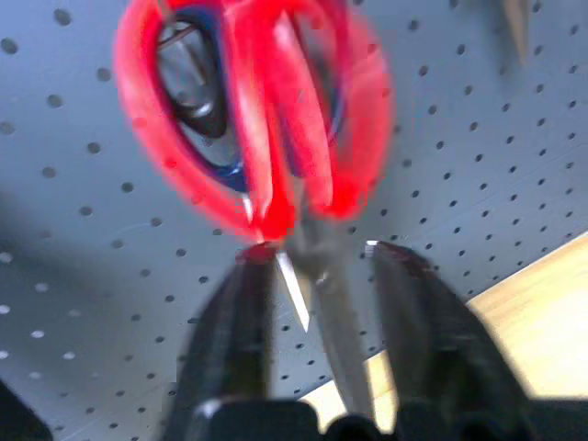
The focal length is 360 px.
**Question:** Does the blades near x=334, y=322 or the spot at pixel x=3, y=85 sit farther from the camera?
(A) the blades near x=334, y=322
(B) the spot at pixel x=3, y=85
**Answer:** B

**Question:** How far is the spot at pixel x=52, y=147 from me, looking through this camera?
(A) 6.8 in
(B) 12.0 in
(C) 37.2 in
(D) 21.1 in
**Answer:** A

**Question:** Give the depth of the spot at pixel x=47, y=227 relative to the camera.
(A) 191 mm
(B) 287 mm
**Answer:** A

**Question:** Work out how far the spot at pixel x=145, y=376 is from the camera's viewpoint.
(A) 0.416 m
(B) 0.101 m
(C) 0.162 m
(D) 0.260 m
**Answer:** D

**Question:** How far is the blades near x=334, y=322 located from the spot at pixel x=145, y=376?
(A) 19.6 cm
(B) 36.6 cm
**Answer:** A

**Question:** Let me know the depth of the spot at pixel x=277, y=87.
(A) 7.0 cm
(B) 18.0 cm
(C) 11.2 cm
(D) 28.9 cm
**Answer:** C

